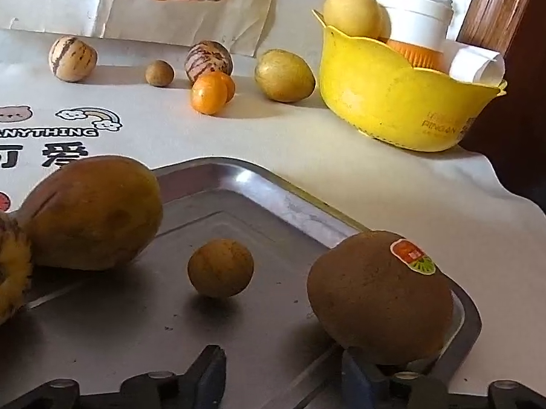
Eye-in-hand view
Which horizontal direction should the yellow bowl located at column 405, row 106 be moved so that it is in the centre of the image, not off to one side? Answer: left
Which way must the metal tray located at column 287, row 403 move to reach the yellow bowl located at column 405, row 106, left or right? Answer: right
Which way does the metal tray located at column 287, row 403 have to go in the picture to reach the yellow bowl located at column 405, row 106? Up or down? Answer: up
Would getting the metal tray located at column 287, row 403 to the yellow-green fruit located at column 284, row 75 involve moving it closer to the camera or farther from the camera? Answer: farther
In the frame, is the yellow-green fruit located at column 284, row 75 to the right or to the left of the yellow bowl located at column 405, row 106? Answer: left
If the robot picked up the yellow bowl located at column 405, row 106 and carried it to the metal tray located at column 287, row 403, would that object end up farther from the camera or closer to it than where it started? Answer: closer
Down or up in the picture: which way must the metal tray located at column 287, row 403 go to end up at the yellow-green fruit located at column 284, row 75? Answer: up
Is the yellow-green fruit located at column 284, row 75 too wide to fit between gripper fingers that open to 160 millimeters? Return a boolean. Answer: false
